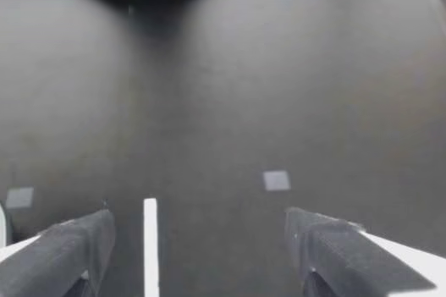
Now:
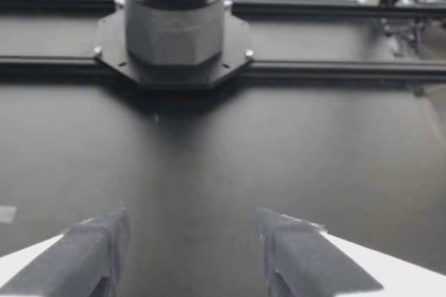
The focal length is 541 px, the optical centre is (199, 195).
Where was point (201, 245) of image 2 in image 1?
[182, 139]
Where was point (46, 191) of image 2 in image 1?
[17, 93]
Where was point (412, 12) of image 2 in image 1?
out of view
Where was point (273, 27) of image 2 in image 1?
out of view
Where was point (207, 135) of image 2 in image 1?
[188, 25]
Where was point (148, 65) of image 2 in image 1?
out of view
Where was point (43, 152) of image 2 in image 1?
[13, 53]
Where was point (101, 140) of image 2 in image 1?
[74, 37]
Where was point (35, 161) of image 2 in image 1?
[5, 62]
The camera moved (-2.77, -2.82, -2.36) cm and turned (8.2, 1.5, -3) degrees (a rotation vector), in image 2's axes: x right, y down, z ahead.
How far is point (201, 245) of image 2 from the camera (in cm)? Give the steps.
Same point in image 1: (182, 139)
Lens distortion: small
Corrected for the turn = (182, 139) rotated by (-8.2, -1.5, 3) degrees = (169, 215)
Disparity in x = 169 - 201 = -32 px
Pixels from centre = 169 - 199 = -30 px
Depth = (focal length × move right - pixels from centre × move ahead) / disparity = (541 × (-2.77) - (-30) × (-2.36)) / (-32) = (-1498.57 - 70.8) / (-32) = -1569.37 / (-32) = 49.0 cm
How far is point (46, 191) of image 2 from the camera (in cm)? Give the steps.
Same point in image 1: (17, 93)
Lens distortion: small
Corrected for the turn = (17, 93) rotated by (-8.2, -1.5, 3) degrees = (8, 161)
Disparity in x = 8 - 46 = -38 px
Pixels from centre = 8 - 199 = -191 px
Depth = (focal length × move right - pixels from centre × move ahead) / disparity = (541 × (-2.77) - (-191) × (-2.36)) / (-38) = (-1498.57 - 450.76) / (-38) = -1949.33 / (-38) = 51.3 cm
